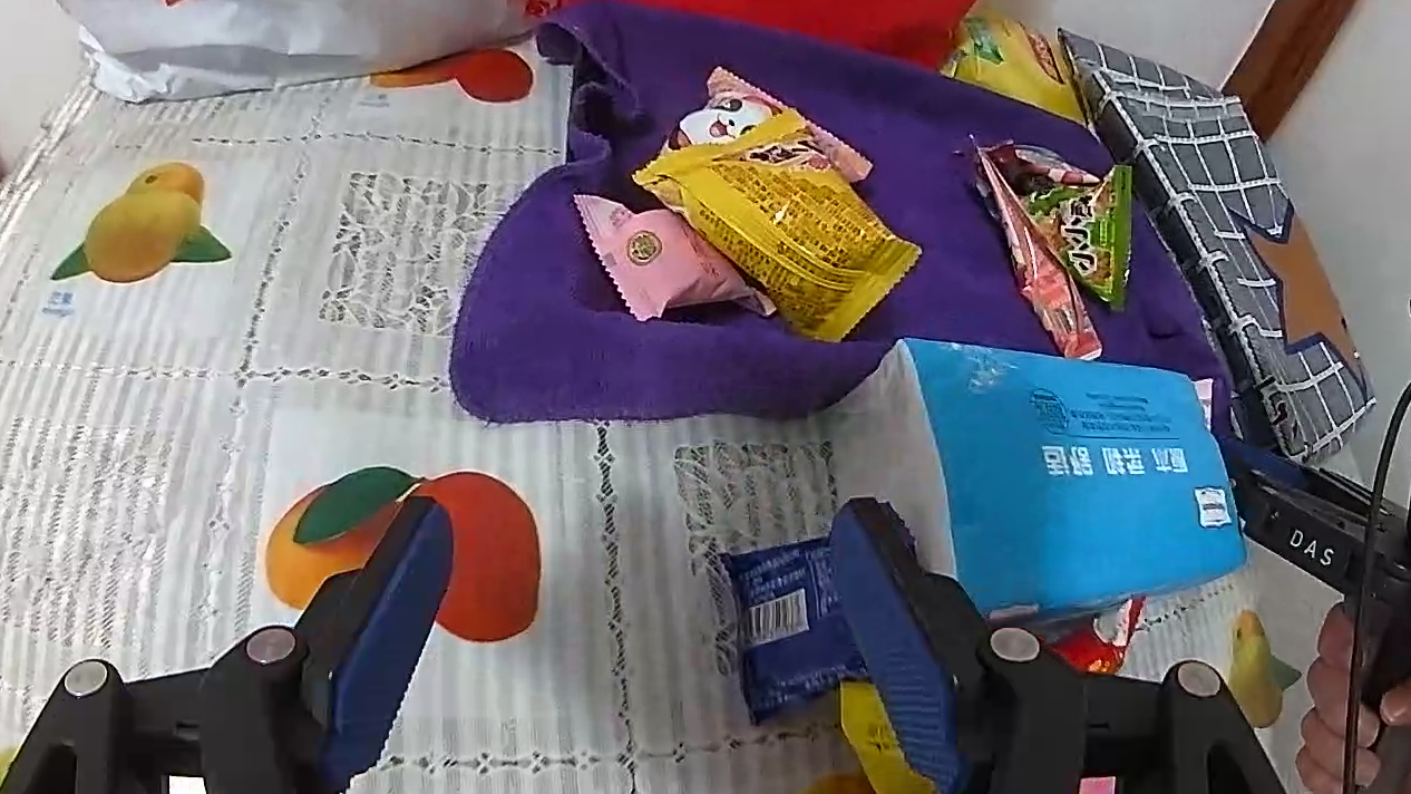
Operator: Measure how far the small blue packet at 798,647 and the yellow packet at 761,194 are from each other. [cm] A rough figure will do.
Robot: 13
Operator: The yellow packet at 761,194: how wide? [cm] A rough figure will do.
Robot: 4
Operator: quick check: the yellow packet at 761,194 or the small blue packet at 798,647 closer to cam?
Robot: small blue packet
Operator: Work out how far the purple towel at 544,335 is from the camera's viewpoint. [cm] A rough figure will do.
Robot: 20
